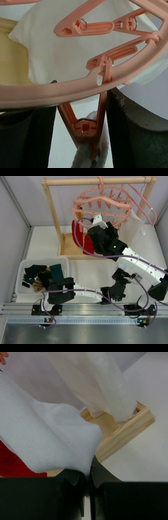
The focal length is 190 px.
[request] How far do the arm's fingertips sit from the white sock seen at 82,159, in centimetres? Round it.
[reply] 6 cm.
